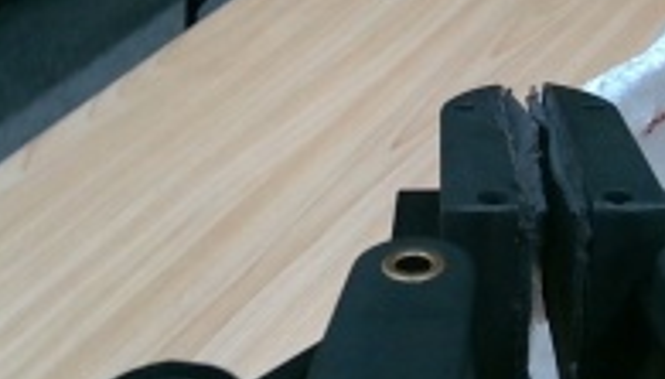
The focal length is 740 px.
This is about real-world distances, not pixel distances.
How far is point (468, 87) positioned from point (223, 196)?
0.417 ft

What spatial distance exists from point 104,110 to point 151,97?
2.7cm

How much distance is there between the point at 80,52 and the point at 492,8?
1.602 metres

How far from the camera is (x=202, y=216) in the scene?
35.1 cm

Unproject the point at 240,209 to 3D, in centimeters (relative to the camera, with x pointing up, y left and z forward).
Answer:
(-0.9, 3.9, 34.7)

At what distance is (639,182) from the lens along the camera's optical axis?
0.082 meters

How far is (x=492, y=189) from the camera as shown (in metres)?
0.086

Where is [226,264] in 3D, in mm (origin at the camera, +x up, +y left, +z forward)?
(-31, 42, 326)

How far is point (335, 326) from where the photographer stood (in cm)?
6.9

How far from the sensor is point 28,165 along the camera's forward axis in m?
0.417

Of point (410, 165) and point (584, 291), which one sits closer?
point (584, 291)

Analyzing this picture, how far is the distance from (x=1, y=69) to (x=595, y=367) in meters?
1.989

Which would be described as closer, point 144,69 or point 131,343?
point 131,343

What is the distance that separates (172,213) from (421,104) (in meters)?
0.126

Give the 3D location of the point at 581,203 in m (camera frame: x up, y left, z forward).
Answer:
(-0.002, -0.028, 0.081)

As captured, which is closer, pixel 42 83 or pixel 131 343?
pixel 131 343

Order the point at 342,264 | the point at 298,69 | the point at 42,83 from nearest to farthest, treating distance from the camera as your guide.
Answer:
the point at 342,264
the point at 298,69
the point at 42,83

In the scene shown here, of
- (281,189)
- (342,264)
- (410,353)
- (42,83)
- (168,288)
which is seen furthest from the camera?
(42,83)

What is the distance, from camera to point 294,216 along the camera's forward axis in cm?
33.3

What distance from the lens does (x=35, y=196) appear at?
39.7cm

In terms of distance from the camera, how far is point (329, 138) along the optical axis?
362 mm

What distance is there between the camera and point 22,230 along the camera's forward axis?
1.253 feet

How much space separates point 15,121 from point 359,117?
1.513m
